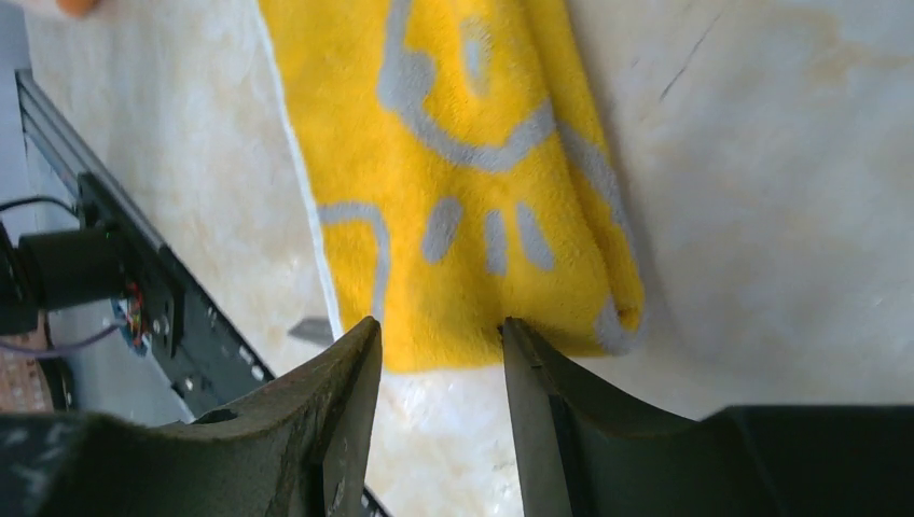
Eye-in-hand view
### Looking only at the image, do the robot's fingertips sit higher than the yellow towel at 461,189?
no

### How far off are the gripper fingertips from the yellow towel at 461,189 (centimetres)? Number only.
4.4

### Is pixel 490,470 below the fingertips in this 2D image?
yes

